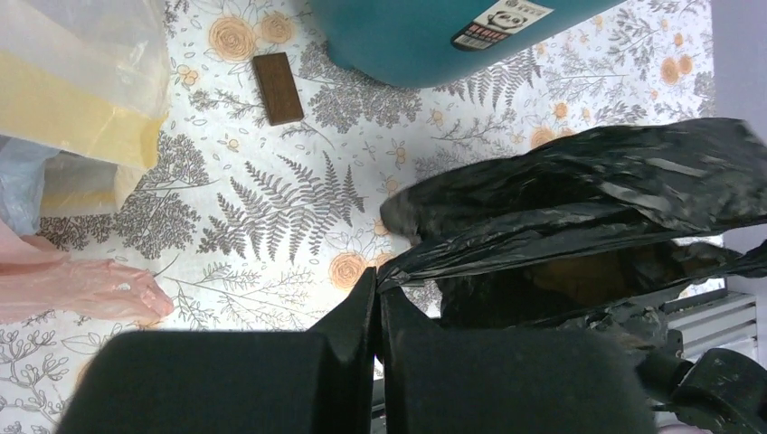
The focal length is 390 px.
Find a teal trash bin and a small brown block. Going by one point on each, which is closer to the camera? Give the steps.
Teal trash bin: pixel (416, 42), depth: about 26.6 cm
Small brown block: pixel (269, 63), depth: about 34.3 cm
Comparison: 26.6 < 34.3
Closer to the camera: teal trash bin
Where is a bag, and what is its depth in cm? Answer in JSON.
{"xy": [83, 50], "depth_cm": 14.7}
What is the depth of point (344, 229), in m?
0.383
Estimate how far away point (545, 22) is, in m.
0.223
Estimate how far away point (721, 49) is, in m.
0.630
